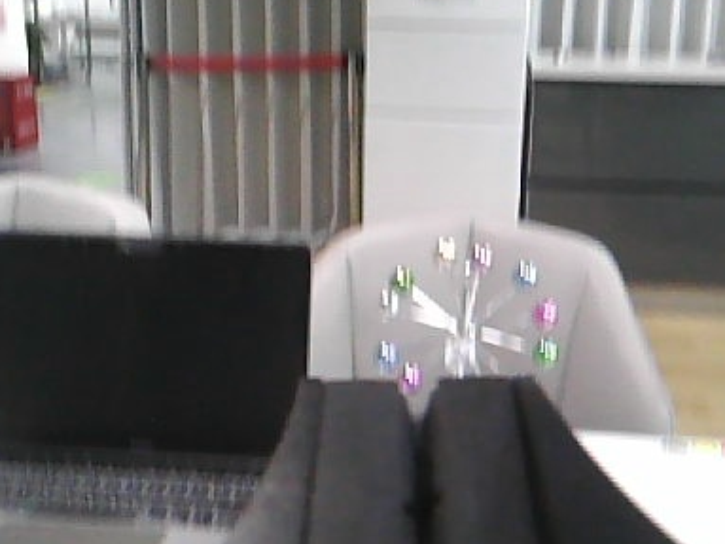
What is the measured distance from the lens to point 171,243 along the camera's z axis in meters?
0.858

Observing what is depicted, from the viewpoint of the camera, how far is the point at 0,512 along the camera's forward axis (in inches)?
31.48

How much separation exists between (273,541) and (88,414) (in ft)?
2.779

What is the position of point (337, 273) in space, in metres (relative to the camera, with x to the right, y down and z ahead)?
(-0.029, 0.002, 1.110)

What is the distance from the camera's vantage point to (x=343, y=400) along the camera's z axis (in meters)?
0.113

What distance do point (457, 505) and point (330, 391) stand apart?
0.024m

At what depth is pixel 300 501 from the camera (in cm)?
9.4

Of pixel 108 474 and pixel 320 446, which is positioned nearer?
pixel 320 446

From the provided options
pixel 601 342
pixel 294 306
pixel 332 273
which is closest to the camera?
pixel 294 306

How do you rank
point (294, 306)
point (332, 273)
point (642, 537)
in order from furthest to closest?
point (332, 273), point (294, 306), point (642, 537)

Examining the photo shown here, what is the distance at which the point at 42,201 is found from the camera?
1297 millimetres

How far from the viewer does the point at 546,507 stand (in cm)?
9.3

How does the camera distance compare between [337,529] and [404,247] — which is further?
[404,247]

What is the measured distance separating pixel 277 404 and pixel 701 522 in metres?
0.381

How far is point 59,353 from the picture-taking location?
0.886 meters

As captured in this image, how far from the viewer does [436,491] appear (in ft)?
0.324

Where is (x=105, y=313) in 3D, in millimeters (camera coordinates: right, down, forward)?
(-235, 37, 874)

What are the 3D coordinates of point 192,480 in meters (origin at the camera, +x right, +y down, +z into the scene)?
(-0.148, 0.180, 0.841)

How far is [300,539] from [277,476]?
1.0cm

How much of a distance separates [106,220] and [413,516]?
1232 millimetres

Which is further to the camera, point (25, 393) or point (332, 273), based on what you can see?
point (332, 273)

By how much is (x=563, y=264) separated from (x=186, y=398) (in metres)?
0.459

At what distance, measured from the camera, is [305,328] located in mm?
855
